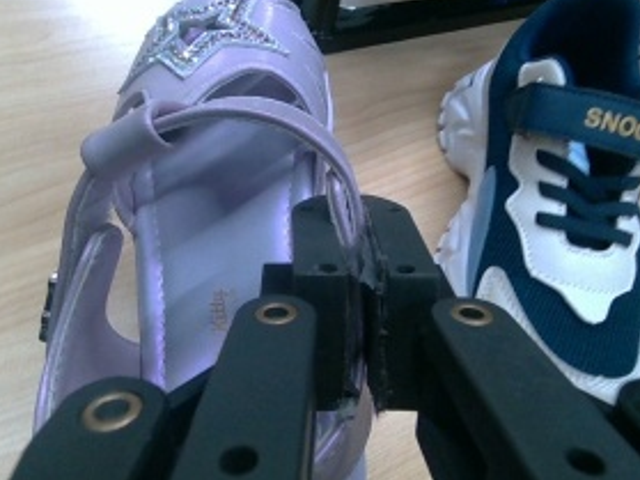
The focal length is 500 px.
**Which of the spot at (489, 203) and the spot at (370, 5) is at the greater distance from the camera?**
The spot at (370, 5)

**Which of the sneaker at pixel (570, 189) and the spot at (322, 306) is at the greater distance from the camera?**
The sneaker at pixel (570, 189)

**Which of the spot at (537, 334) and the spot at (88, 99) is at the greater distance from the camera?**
The spot at (88, 99)

